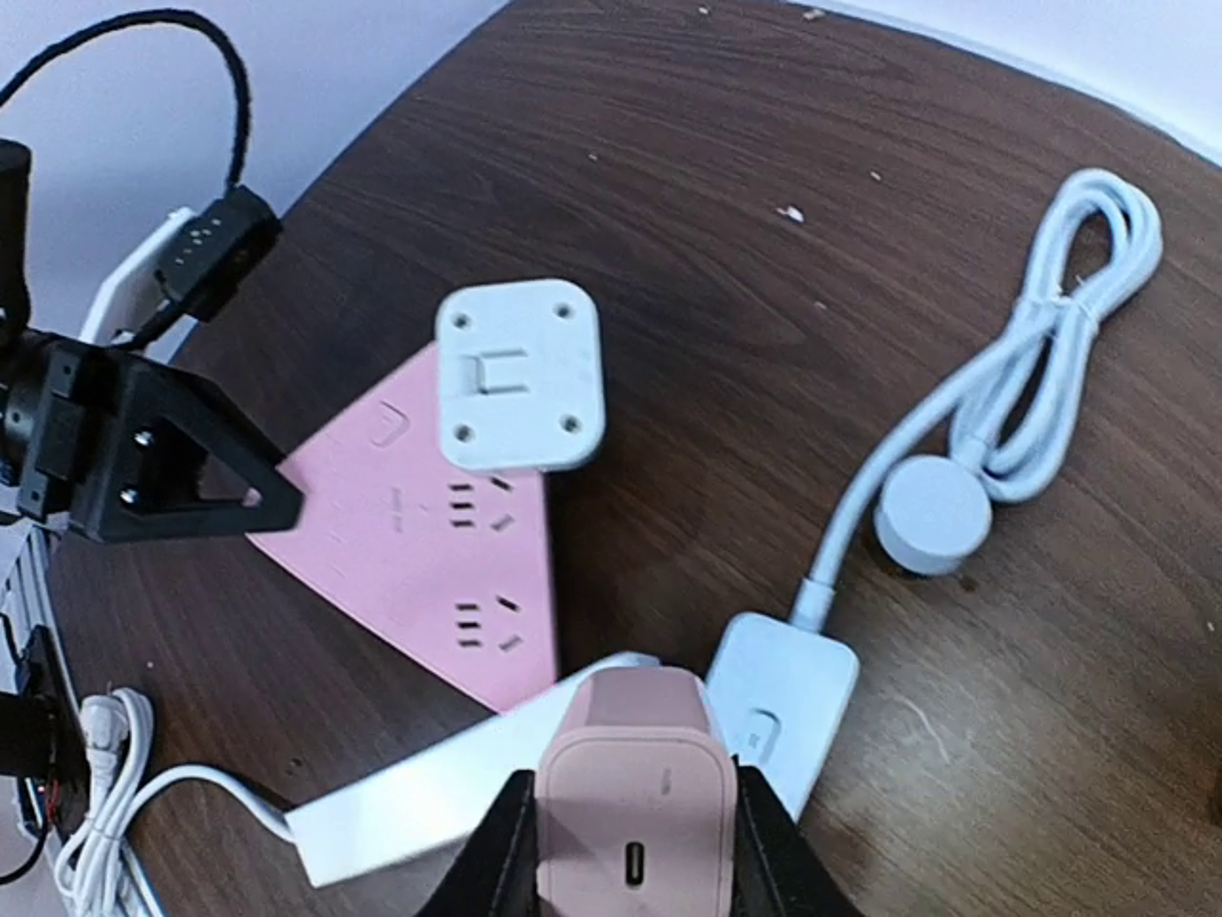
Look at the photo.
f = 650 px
What would you say the width of the white adapter @ (520, 377) is? 0.056 m
From where this photo was taken, how far away is the white adapter @ (520, 377)? 0.214 m
Estimate depth: the pink plug @ (629, 793). 0.079 m
